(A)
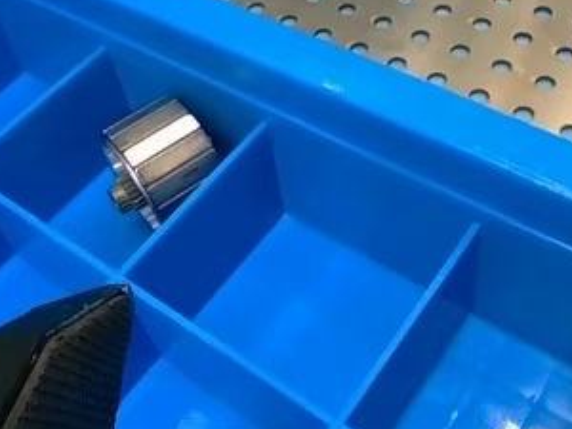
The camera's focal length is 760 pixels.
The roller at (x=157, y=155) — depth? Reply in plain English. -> 7.3 in from the camera.
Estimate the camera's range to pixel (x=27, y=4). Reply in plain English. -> The camera is 8.3 in from pixel (x=27, y=4).
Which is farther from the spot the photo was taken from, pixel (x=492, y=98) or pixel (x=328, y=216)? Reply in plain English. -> Pixel (x=492, y=98), I'd say.
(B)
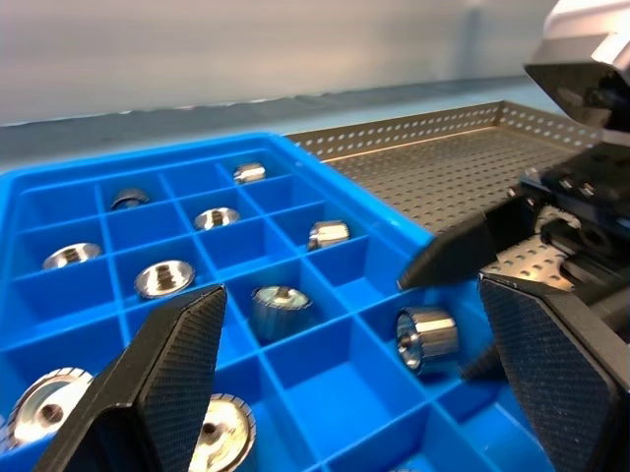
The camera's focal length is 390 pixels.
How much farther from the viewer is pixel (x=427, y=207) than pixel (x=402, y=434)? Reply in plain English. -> About 8.7 in further away.
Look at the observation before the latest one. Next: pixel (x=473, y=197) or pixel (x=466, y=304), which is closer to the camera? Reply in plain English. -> Closer: pixel (x=473, y=197)
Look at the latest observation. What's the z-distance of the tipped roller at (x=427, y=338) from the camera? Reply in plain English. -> 7.3 in from the camera.
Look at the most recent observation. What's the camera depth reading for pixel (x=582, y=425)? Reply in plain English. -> I'd estimate 2.6 in.
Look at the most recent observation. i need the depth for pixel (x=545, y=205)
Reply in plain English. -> Roughly 6.9 in from the viewpoint.
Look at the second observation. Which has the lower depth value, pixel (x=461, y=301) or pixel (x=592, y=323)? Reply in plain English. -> I'd say pixel (x=592, y=323).
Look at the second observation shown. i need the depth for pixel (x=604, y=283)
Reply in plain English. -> Estimated at 5.1 in.
